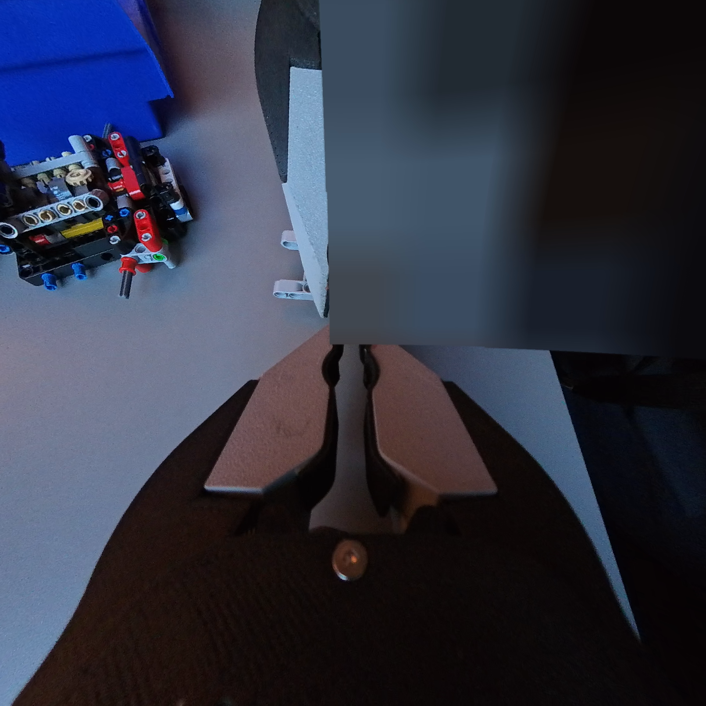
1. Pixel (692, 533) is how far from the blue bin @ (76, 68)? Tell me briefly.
From the blue bin @ (76, 68) to pixel (692, 533) it is 432 mm.
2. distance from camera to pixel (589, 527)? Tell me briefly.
The depth of pixel (589, 527) is 143 mm.
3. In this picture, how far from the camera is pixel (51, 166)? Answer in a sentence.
From the look of it, pixel (51, 166) is 158 mm from the camera.
